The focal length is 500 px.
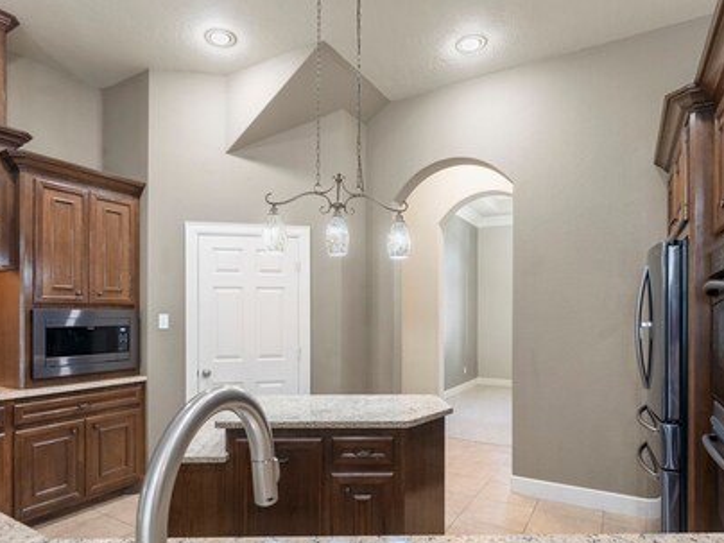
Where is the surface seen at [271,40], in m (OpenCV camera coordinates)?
(-0.63, -1.57, 3.54)

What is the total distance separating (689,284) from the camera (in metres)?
2.35

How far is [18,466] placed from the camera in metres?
2.79

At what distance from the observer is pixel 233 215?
399cm

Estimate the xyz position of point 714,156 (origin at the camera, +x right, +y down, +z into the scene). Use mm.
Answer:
(1475, -472, 2257)

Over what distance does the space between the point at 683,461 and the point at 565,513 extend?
109cm

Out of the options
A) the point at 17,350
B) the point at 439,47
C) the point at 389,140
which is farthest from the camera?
the point at 389,140

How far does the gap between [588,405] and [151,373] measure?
311cm

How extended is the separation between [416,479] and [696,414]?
1.26 meters

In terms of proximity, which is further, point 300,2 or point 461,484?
point 461,484

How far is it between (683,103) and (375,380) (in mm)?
2952

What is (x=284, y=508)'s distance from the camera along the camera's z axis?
2141mm

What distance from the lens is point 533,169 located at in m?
3.73

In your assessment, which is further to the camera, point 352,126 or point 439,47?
point 352,126

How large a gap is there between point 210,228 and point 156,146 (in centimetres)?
72

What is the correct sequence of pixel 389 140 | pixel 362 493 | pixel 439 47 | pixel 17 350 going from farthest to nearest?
pixel 389 140 → pixel 439 47 → pixel 17 350 → pixel 362 493

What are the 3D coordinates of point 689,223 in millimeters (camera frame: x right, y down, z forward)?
(1450, -205, 2357)

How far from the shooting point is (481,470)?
4.11 metres

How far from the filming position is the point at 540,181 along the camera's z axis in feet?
12.1

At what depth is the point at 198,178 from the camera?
3905 millimetres

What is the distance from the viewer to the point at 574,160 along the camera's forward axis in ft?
11.8

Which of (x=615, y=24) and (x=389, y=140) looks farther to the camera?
(x=389, y=140)

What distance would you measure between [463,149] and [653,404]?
7.26 feet
